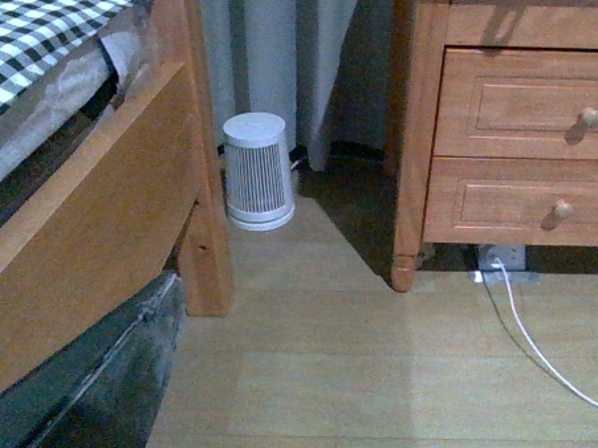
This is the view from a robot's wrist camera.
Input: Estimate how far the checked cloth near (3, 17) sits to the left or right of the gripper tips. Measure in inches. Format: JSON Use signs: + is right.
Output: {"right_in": -9.7}
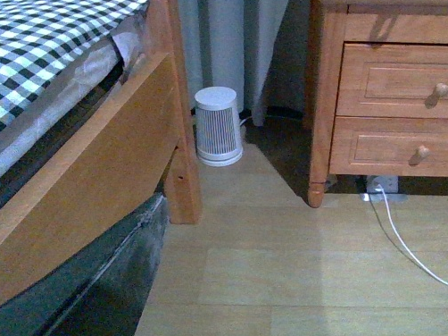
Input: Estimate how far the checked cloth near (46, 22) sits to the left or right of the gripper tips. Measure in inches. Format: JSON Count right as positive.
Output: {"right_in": -9.8}
